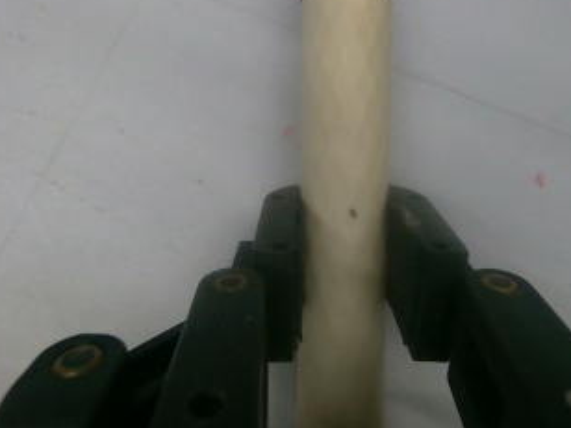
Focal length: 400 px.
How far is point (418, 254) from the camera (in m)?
0.075
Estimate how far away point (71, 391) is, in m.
0.052
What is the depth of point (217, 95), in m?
0.124
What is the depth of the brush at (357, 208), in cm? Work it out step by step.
Actual size ≈ 1.7 cm
Edge pixels: (307, 208), (385, 209)
Size in the image = √((385 - 307)² + (209 - 208)²) = 78 px
Depth = focal length · actual size / size in the image = 400 · 1.7 / 78 = 8.7 cm
